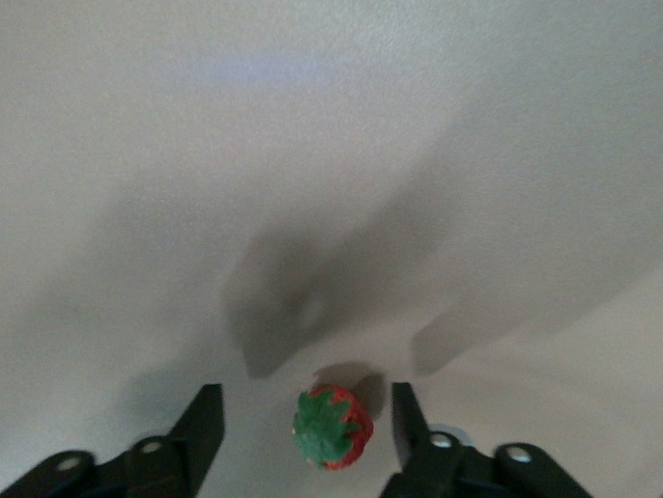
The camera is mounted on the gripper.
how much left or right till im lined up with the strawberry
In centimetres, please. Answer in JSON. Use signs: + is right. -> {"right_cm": 1.0}
